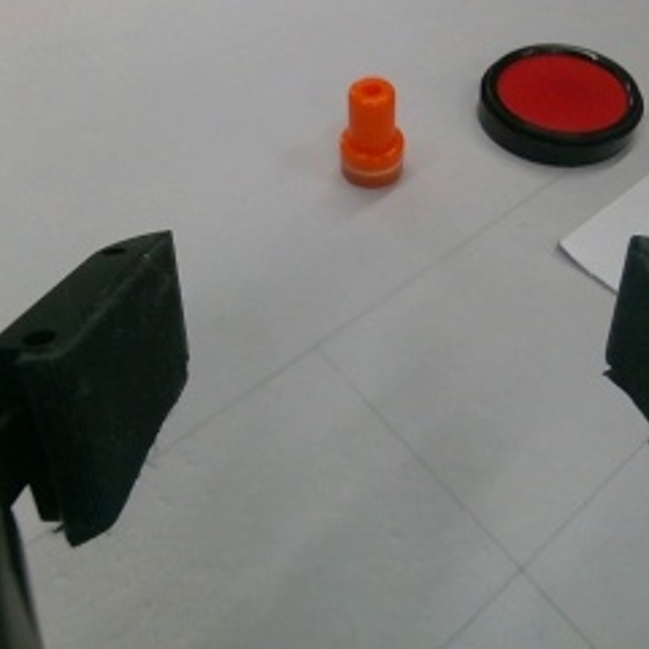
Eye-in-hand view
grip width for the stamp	2.3 centimeters
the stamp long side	4.0 centimeters
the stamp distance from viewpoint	21.7 centimeters
